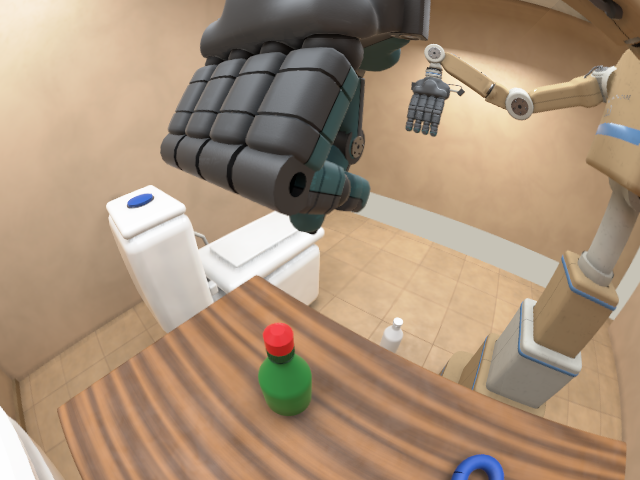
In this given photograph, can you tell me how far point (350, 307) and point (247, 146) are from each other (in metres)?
1.615

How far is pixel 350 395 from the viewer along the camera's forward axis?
1.211 ft

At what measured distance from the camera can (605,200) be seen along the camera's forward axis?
1.446 meters

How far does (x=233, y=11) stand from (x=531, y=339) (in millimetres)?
896

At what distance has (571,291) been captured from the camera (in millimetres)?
416

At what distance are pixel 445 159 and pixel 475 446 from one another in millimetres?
2835

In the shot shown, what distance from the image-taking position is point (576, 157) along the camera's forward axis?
5.094 feet

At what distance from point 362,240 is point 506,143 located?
185.3 centimetres

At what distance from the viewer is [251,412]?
0.334 metres

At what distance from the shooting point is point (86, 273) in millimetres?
1114

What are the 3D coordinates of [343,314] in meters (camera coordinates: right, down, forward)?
(0.148, 0.470, 1.569)

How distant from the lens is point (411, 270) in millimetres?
1957

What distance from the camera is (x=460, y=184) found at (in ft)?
8.363

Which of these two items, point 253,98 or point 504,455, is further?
point 504,455

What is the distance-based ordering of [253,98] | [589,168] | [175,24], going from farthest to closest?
[589,168], [175,24], [253,98]

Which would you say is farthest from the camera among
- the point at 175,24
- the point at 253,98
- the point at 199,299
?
the point at 175,24

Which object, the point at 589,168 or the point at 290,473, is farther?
the point at 589,168

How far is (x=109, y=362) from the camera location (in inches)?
41.73

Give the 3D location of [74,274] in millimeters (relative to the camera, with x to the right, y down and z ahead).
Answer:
(-1491, 210, 1042)

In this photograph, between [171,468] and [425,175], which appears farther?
[425,175]

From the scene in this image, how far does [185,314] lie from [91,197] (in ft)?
3.205

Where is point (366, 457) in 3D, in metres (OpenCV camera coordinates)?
(0.068, 0.317, 0.275)

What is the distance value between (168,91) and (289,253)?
1.241 meters
